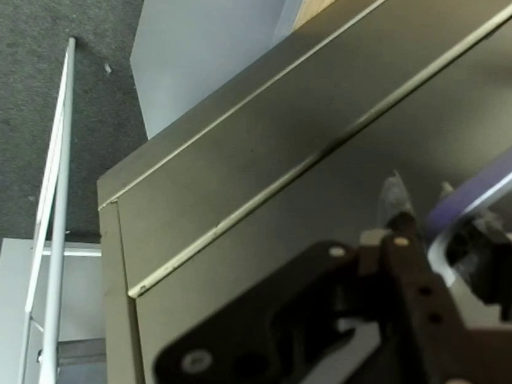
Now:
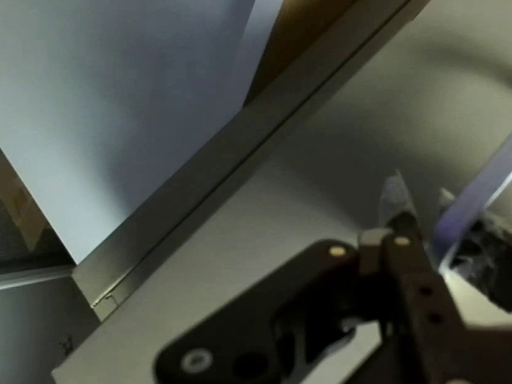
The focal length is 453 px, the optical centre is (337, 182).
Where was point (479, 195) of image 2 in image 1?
moved
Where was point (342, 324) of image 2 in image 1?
on the gripper
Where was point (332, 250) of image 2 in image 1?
on the gripper
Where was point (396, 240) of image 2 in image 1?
on the gripper
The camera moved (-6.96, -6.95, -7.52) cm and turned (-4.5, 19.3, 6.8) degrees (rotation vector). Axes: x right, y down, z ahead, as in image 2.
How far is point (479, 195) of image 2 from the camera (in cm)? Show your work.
Same point in image 1: it moved, so can't triangulate
Estimated depth ≈ 14.8 cm
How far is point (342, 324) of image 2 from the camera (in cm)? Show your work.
Same point in image 1: it moves with the camera, so can't triangulate
Estimated depth ≈ 12.1 cm
